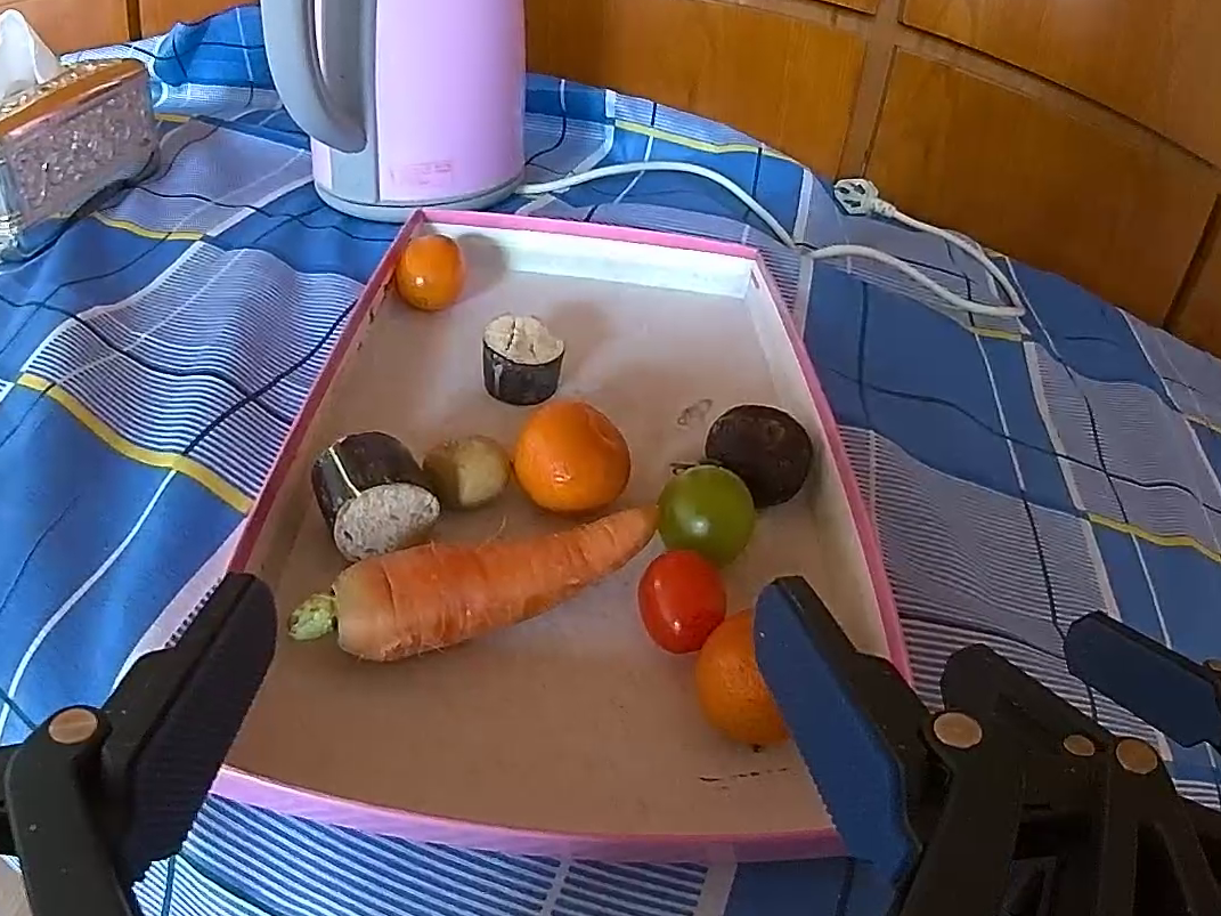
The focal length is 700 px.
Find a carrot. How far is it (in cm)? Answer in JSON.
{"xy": [420, 599], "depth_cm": 17.8}
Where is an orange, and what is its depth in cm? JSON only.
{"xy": [572, 460], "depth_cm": 22.3}
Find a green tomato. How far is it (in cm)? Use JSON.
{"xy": [705, 507], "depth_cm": 21.0}
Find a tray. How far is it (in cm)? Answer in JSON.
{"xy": [566, 738], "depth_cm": 17.3}
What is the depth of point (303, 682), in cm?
18.0
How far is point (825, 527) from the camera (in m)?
0.230
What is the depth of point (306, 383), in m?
0.293
